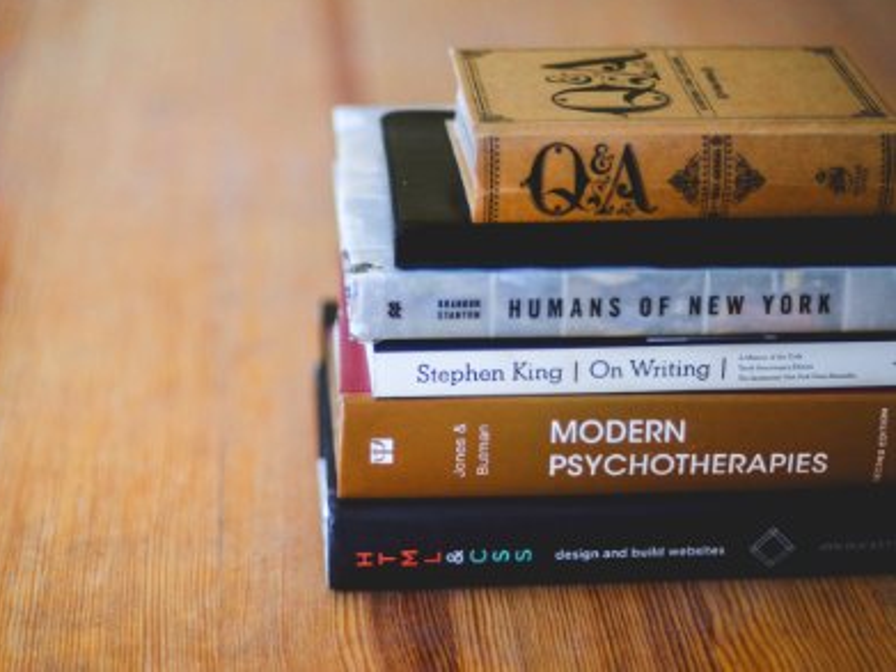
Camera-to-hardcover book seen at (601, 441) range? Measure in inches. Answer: Its depth is about 32.3 inches.
